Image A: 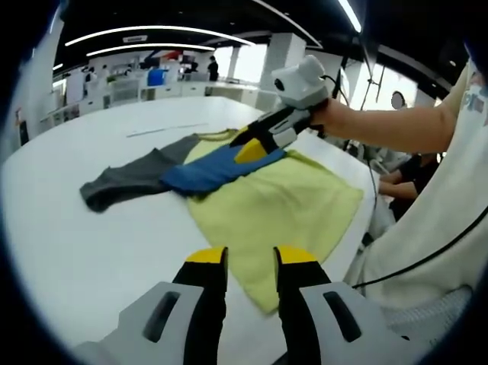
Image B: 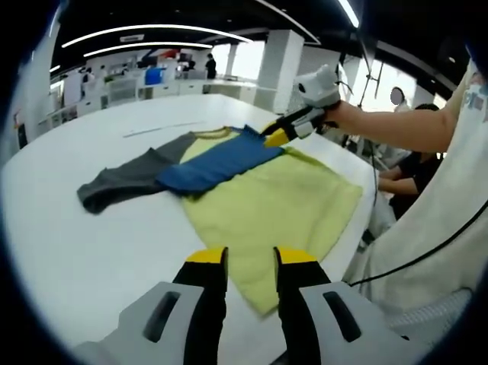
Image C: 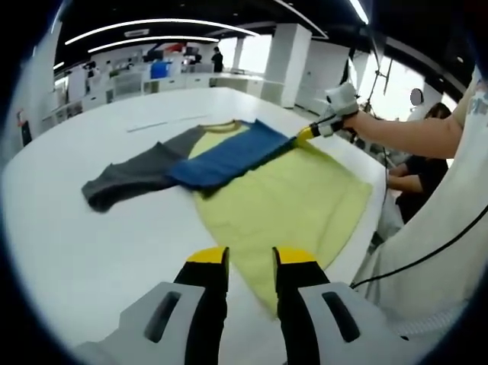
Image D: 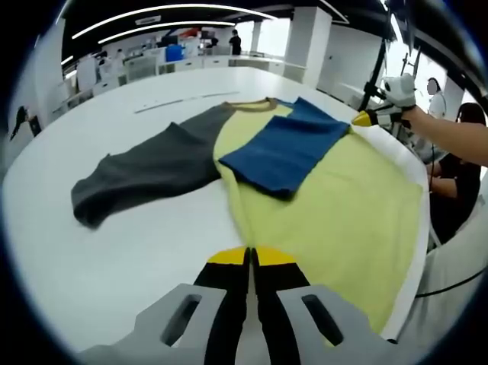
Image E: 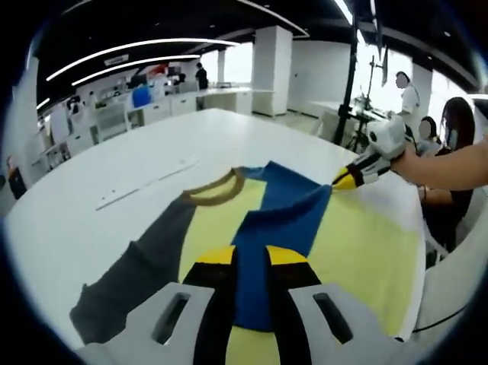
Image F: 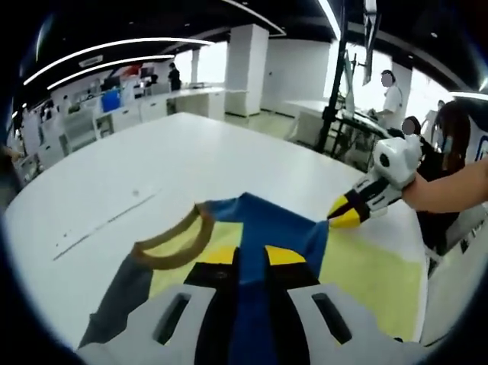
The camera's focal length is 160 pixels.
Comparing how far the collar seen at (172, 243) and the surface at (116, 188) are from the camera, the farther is the surface at (116, 188).
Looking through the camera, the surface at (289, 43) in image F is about 3.249 metres away.
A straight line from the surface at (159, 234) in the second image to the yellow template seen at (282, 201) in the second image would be 0.199 metres long.
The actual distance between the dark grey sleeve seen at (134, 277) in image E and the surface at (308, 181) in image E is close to 0.355 metres.
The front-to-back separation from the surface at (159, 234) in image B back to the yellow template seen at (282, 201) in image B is 0.093 metres.
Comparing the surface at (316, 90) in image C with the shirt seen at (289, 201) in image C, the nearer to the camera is the shirt seen at (289, 201) in image C.
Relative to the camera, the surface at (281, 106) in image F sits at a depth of 4.342 metres.
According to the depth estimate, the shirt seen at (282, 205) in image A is 0.271 metres from the camera.
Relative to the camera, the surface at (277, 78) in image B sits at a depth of 3.590 metres.
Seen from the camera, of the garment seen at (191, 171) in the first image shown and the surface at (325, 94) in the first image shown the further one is the garment seen at (191, 171) in the first image shown.
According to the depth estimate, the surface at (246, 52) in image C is 4.394 metres from the camera.
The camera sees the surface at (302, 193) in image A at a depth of 0.312 metres.
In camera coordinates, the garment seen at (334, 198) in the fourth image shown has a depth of 0.172 metres.
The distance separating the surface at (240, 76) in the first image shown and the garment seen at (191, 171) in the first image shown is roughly 5.885 metres.
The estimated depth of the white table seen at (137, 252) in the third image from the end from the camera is 0.105 metres.
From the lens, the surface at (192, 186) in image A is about 0.252 metres away.
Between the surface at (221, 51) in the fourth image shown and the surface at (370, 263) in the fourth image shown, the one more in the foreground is the surface at (370, 263) in the fourth image shown.
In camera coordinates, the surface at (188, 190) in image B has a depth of 0.243 metres.
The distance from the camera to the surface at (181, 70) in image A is 3.989 metres.
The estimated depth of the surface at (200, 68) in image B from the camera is 4.361 metres.
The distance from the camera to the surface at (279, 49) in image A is 3.237 metres.
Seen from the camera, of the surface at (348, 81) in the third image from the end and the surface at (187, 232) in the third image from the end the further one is the surface at (348, 81) in the third image from the end.
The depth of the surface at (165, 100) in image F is 1.824 metres.
